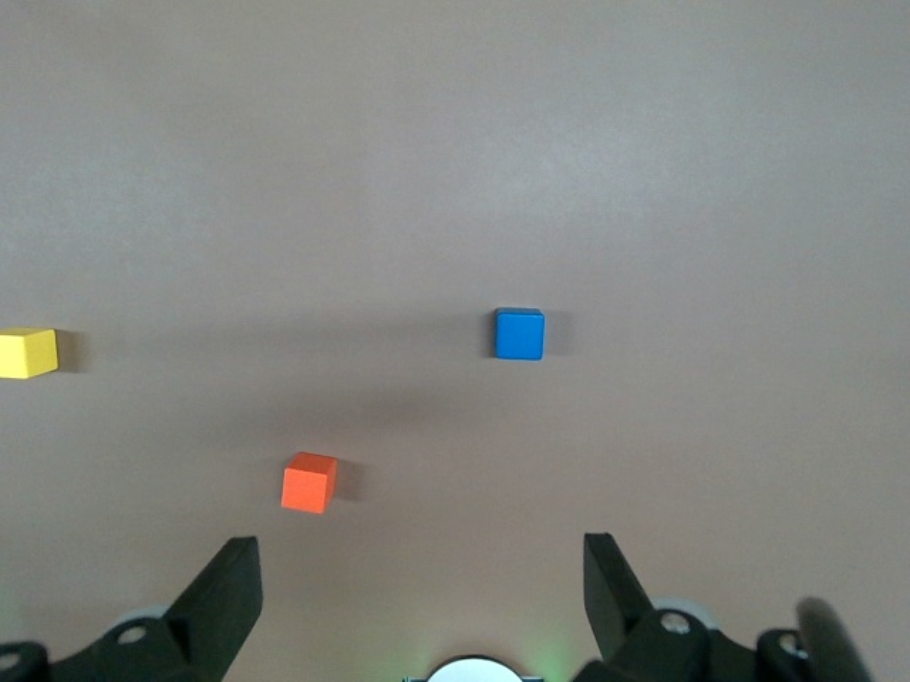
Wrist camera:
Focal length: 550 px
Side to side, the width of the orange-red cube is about 5.6 cm.
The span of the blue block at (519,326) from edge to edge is 4.9 cm.
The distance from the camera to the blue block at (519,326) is 58.4 cm.
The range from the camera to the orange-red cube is 62.8 cm.
